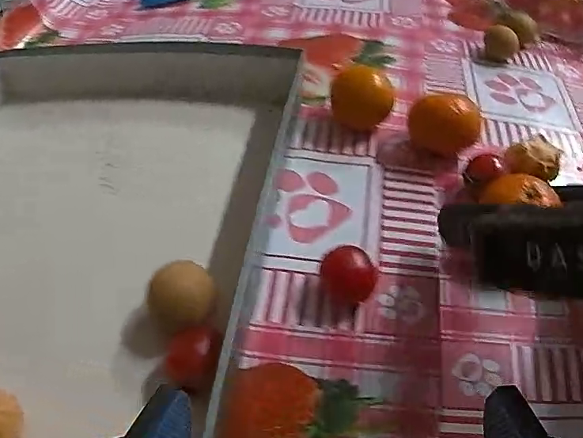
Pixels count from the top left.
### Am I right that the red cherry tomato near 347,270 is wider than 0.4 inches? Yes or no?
Yes.

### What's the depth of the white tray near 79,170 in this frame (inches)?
Around 8.8 inches.

